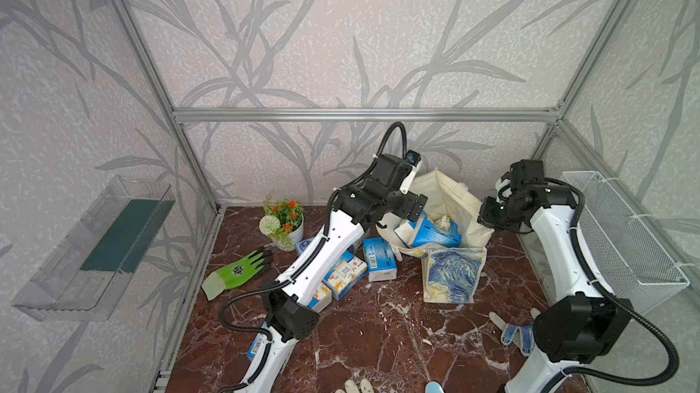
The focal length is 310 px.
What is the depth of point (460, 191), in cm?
88.5
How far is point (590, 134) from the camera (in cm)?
87.1
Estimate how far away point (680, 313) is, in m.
0.638
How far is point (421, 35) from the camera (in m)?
0.815
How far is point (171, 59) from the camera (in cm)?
84.8
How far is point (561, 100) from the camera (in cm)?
93.4
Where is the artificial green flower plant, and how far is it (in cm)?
(279, 219), 98.9 cm
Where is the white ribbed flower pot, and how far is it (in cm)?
(287, 242), 96.7 cm
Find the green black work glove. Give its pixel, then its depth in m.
(259, 264), 1.032 m
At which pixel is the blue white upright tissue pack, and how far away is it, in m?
(380, 258), 0.978 m
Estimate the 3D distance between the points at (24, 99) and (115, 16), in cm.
34.6
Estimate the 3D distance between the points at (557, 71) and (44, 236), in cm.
129.1
